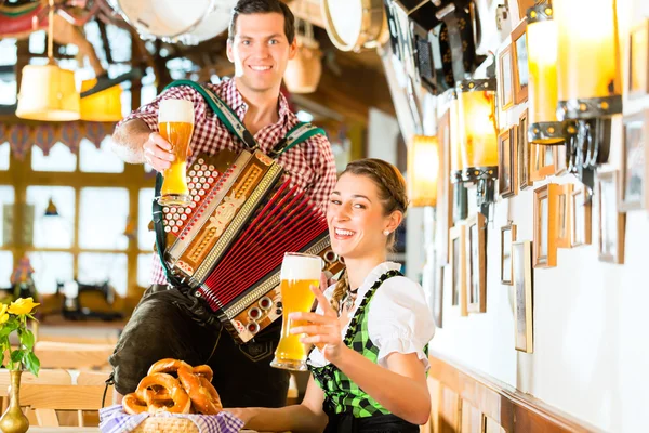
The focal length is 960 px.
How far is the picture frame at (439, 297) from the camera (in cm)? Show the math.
Edge pixels: (439, 266), (437, 327)
Physical size ≈ 28.2 cm
Size in the image = √((439 - 437)² + (327 - 266)²) = 61 px
Depth = focal length × physical size / size in the image = 960 × 28.2 / 61 = 443.8 cm
